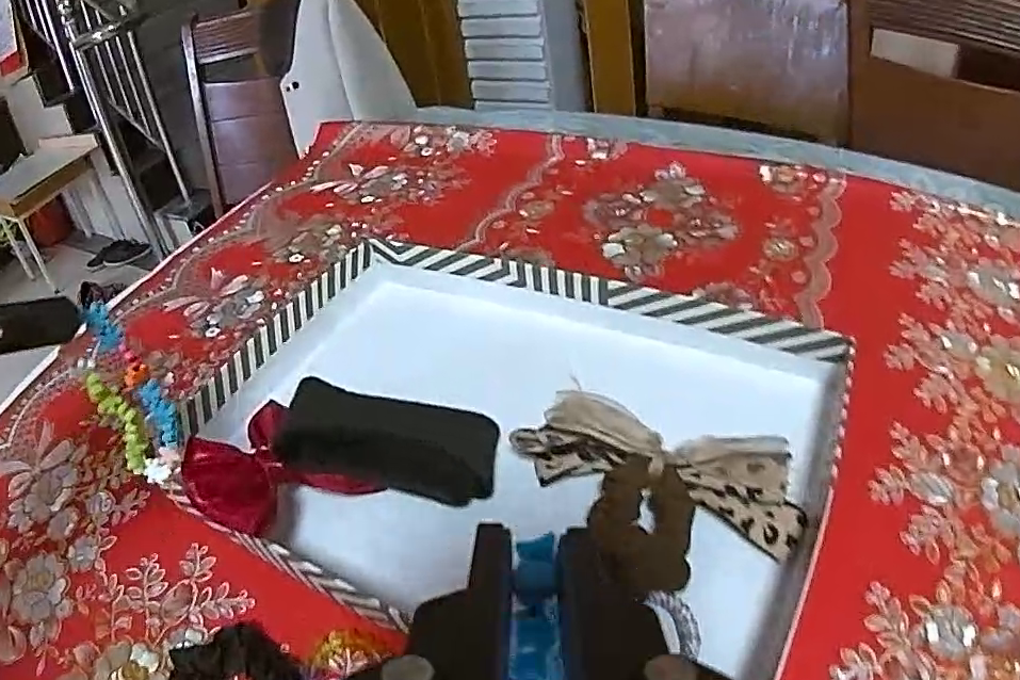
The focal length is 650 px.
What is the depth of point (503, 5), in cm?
110.4
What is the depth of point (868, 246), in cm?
44.0
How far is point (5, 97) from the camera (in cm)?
232.0
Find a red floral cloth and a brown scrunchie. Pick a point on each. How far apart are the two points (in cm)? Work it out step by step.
Red floral cloth: at (1017, 531), depth ≈ 25.2 cm
Brown scrunchie: at (649, 560), depth ≈ 25.6 cm
Offset across the image ≈ 19.7 cm
Depth offset = 25.6 - 25.2 = 0.4 cm
Distance = √(offset across the image² + depth offset²) = √(19.7² + 0.4²) = 19.7 cm
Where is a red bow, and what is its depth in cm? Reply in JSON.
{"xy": [229, 487], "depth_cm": 28.1}
